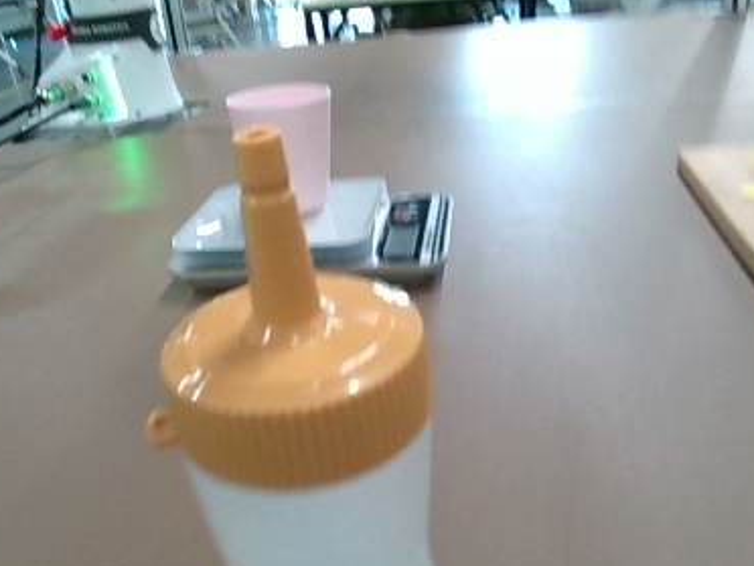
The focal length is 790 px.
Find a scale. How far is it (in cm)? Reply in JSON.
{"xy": [369, 232], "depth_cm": 55.6}
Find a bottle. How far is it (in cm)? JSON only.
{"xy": [298, 374], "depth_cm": 13.8}
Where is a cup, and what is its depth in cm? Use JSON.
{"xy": [298, 108], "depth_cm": 53.8}
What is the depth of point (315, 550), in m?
0.15
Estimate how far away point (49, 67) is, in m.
1.08
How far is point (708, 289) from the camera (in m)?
0.51
